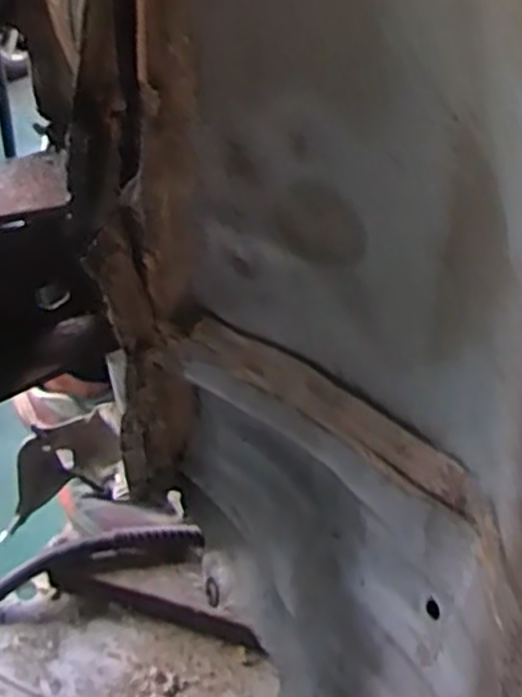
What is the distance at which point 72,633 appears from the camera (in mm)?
836

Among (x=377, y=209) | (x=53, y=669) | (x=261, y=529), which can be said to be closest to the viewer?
(x=377, y=209)

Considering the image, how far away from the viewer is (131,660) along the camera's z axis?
2.680ft

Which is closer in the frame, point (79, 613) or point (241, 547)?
point (241, 547)

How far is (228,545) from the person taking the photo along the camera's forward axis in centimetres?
48.0

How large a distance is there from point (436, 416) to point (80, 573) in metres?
0.656

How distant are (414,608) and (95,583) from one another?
0.573 metres

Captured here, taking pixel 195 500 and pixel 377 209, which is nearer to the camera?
pixel 377 209

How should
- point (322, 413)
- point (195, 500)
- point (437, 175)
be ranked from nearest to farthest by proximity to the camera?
point (437, 175)
point (322, 413)
point (195, 500)

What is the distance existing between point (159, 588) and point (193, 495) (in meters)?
0.376

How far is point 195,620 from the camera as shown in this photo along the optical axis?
83.9cm

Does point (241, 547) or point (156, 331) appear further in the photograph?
point (241, 547)

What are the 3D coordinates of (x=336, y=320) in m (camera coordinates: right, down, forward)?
(0.028, -0.011, 0.316)

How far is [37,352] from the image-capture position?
432mm

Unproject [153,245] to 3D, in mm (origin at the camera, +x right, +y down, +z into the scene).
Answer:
(-44, -42, 334)

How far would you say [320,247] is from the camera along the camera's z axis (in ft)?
0.992

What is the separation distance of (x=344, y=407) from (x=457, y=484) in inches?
2.14

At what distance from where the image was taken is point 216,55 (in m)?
0.259

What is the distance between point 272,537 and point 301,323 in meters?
0.152

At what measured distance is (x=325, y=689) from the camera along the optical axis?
38.9cm

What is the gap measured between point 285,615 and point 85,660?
18.06 inches

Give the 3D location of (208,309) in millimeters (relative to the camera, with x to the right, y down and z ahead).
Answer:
(-22, -17, 352)

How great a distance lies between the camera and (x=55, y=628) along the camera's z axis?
0.840 m
